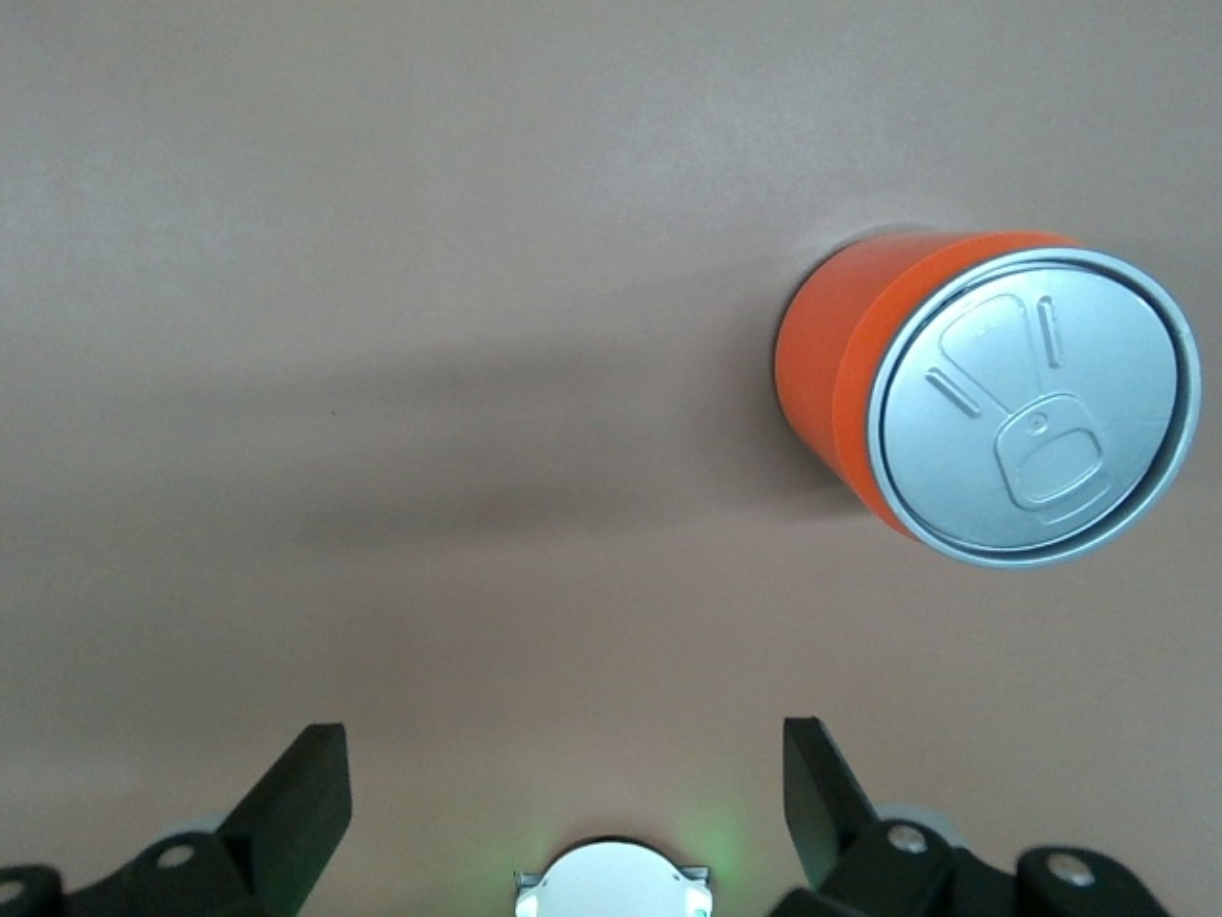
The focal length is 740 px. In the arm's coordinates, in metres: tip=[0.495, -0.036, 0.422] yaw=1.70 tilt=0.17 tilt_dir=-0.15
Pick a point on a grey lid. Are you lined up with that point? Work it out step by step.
Grey lid: at (955, 402)
Going straight down, the gripper lands at: (620, 388)
Gap right in the picture ≈ 0.174 m
Gap up in the picture ≈ 0.029 m
Picture right, in the arm's axes = (cos(yaw), sin(yaw)) = (cos(1.70), sin(1.70)) = (-0.129, 0.992)
Picture up, in the arm's axes = (-sin(yaw), cos(yaw)) = (-0.992, -0.129)
Move = gap right × picture right + gap up × picture up = 0.174 × (-0.129, 0.992) + 0.029 × (-0.992, -0.129) = (-0.051, 0.169) m
New position = tip + move = (0.495, -0.036) + (-0.051, 0.169) = (0.444, 0.133) m
Distance to move = √((-0.051)² + 0.169²) = 0.177 m
Lined up (within 0.02 m)? 0.177 ≥ 0.02, so no
